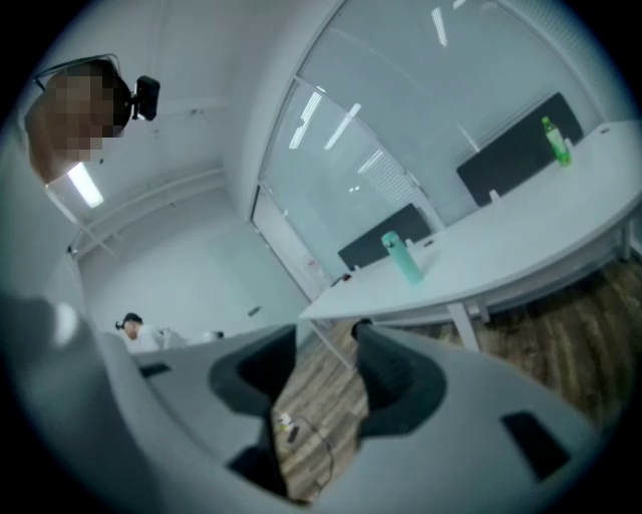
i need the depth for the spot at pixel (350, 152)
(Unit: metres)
0.94 metres.
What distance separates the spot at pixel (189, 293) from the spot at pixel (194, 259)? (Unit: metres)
0.54 metres.
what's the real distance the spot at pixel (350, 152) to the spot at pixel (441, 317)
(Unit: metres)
1.51 metres.
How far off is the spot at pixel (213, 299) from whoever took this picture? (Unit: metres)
1.88 metres.
